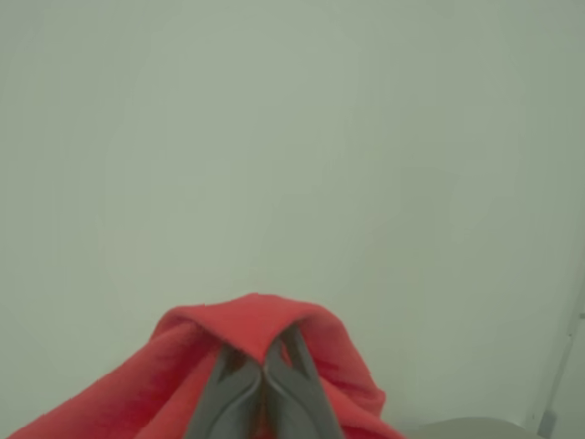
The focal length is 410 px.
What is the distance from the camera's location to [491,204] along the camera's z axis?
2.541ft

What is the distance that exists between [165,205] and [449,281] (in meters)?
0.52

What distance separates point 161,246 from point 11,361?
0.826 ft

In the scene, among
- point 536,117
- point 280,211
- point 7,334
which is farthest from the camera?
point 536,117

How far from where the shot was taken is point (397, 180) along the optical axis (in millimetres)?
700

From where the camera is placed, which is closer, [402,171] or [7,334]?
[7,334]

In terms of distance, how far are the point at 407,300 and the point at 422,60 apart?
1.269 feet

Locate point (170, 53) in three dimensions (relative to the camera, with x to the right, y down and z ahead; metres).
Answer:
(-0.155, -0.207, 0.541)

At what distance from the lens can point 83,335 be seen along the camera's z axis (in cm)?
54.1

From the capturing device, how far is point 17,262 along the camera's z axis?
49.2 centimetres

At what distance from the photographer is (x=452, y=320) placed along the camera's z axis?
31.45 inches

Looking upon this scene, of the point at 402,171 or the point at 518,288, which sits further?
the point at 518,288

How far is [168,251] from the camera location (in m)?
0.57

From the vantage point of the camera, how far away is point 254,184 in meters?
0.61

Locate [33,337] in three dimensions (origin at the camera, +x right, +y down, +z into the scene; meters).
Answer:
(-0.347, 0.155, 0.510)

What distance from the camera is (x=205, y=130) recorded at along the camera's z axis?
1.879ft

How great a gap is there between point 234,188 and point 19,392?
16.19 inches

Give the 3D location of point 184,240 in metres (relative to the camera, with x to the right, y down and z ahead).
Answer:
(-0.155, 0.029, 0.583)

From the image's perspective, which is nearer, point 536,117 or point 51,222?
point 51,222

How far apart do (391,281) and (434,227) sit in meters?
0.12

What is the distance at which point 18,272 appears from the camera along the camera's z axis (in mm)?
494

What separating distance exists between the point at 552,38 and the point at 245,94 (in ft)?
1.74

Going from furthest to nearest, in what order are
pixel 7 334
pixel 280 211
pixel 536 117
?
pixel 536 117, pixel 280 211, pixel 7 334
